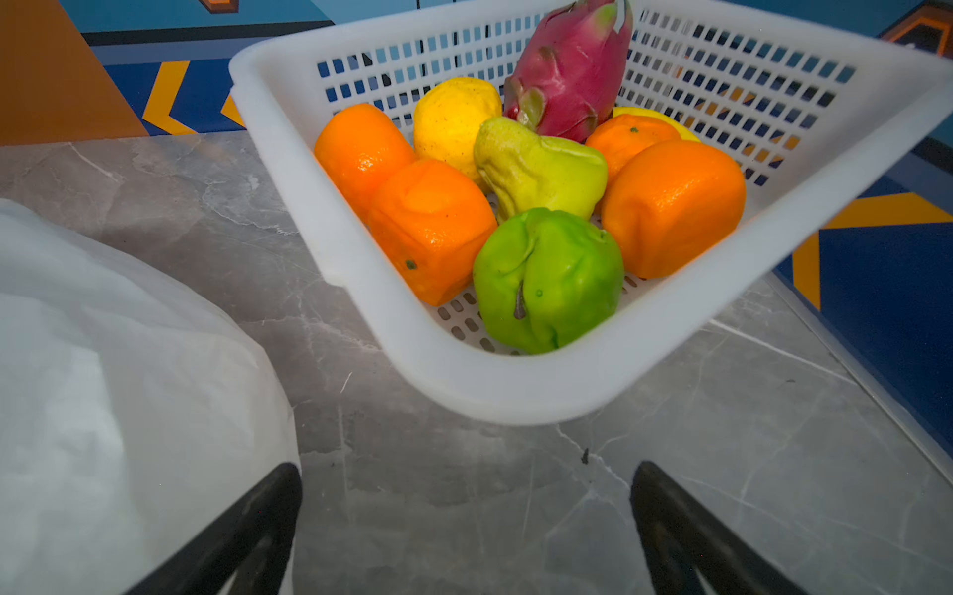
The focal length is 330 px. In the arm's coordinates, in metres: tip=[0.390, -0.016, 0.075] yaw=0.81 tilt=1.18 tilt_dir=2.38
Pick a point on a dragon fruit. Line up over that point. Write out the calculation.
Dragon fruit: pixel (567, 72)
Spot straight below the gripper: (461, 478)
Gap right in the image: about 0.074 m
Gap up in the image: about 0.232 m
Image right, in the arm's axes = (cos(yaw), sin(yaw)) = (cos(0.81), sin(0.81)) = (0.689, 0.724)
Image up, in the arm's axes = (-sin(yaw), cos(yaw)) = (-0.724, 0.689)
Move = gap right * image right + gap up * image up = 0.074 * (0.689, 0.724) + 0.232 * (-0.724, 0.689) = (-0.117, 0.213) m
Goal = tip + move = (0.390, -0.016) + (-0.117, 0.213) = (0.273, 0.197) m
Length of the move = sqrt((-0.117)^2 + 0.213^2) = 0.243 m
Lined up to begin with (within 0.02 m)? 0.243 >= 0.02, so no
